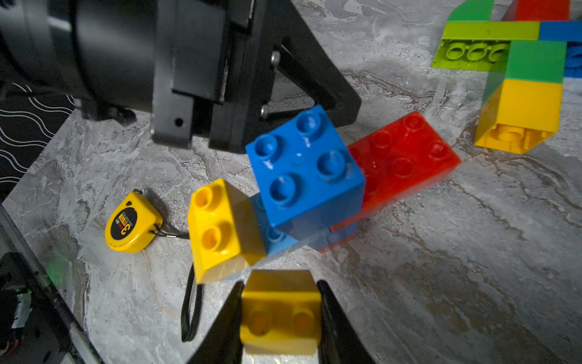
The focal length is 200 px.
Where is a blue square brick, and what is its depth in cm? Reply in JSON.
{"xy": [303, 167], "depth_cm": 7.2}
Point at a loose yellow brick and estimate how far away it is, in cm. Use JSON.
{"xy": [279, 318], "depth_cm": 7.9}
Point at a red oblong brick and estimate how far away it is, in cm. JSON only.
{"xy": [403, 160], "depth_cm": 9.6}
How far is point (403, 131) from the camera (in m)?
0.101
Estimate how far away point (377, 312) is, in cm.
15.6
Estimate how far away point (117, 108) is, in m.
0.103
